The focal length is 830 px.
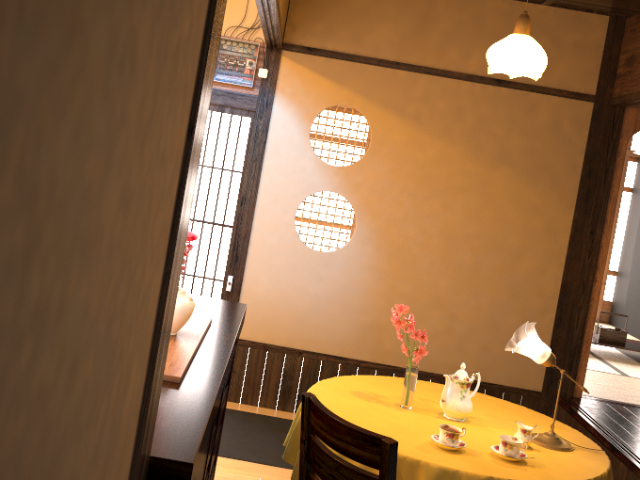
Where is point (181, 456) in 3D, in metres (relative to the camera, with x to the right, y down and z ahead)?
(-0.33, 0.51, 2.00)

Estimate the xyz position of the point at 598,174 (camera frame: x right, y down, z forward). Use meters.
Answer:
(1.88, -0.45, 5.74)

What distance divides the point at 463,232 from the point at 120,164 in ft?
15.8

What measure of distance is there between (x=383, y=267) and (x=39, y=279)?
16.4ft

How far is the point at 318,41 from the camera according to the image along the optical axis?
18.4 feet

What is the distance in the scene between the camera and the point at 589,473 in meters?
3.41

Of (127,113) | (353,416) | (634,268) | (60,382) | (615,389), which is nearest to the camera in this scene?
(60,382)

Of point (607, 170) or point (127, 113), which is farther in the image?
point (607, 170)

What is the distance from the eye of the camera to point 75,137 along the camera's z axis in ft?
2.82

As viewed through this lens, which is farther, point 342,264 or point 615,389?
point 615,389

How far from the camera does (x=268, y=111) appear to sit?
18.5ft

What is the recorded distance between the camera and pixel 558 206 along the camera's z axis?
5.76 meters

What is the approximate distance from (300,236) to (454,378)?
12.8 m

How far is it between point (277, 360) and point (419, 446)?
2553 mm

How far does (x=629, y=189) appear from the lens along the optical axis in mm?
10032

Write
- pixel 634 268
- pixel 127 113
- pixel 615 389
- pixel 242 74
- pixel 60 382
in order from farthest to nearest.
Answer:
1. pixel 634 268
2. pixel 615 389
3. pixel 242 74
4. pixel 127 113
5. pixel 60 382

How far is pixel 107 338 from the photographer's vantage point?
1246 mm

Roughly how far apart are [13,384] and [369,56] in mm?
5064

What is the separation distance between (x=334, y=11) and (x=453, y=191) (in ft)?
4.81

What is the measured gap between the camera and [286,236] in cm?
573

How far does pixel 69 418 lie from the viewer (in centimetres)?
108

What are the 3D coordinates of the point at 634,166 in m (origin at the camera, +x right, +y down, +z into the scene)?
(5.28, -1.25, 14.26)

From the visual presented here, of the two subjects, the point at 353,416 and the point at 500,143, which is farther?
the point at 500,143
